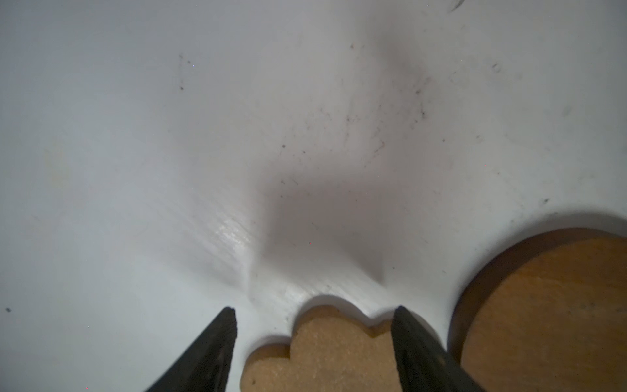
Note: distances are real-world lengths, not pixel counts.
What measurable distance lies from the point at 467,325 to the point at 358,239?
2.43 inches

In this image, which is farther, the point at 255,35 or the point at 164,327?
the point at 164,327

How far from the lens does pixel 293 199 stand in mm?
100

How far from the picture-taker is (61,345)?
0.113 metres

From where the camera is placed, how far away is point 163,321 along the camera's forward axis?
0.111 m

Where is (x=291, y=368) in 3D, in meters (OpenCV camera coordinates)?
(-0.010, 0.081, 0.108)

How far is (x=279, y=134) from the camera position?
95 millimetres

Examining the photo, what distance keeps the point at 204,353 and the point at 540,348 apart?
145mm

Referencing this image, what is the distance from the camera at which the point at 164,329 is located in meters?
0.112

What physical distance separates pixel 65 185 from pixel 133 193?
29 mm

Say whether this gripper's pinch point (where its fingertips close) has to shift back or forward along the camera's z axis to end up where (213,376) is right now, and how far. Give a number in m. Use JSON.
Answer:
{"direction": "back", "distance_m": 0.017}

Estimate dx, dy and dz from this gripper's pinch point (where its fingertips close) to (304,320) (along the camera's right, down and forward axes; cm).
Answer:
(-0.3, 0.8, 1.4)

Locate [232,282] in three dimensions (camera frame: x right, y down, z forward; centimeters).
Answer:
(-3.9, 4.2, 10.8)

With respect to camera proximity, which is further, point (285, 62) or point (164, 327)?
point (164, 327)

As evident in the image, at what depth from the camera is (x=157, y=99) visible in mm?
91

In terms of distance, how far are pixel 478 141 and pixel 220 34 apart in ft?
0.379

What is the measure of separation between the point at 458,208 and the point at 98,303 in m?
0.178

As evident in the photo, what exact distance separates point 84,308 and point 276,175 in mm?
115

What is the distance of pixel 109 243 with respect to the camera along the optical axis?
0.336 feet

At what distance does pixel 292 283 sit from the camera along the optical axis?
109 millimetres

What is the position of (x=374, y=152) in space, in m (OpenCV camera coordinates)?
(0.027, -0.016, 0.096)

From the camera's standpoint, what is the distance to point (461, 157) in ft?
0.316

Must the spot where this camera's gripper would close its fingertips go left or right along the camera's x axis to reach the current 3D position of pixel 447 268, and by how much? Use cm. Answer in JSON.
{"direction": "right", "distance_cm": 6.6}

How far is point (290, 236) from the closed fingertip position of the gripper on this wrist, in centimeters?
3.4

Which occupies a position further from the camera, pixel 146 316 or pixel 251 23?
pixel 146 316
